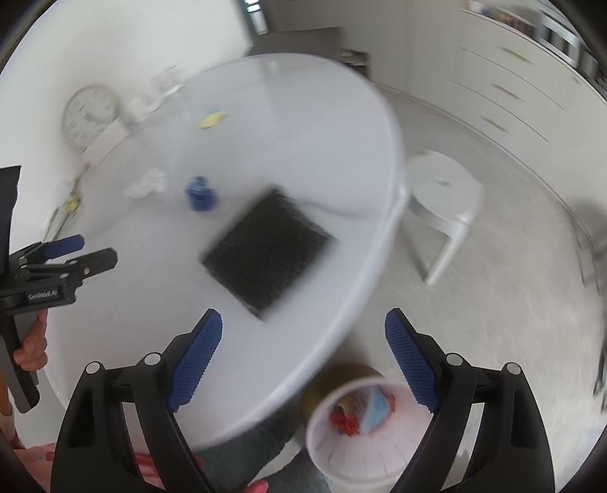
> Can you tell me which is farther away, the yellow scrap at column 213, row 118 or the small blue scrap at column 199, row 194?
yellow scrap
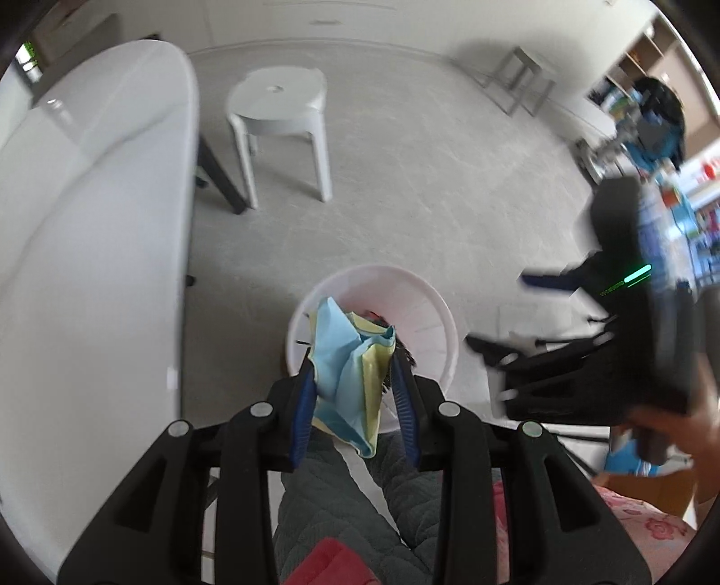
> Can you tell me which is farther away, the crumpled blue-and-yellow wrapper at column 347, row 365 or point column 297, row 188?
point column 297, row 188
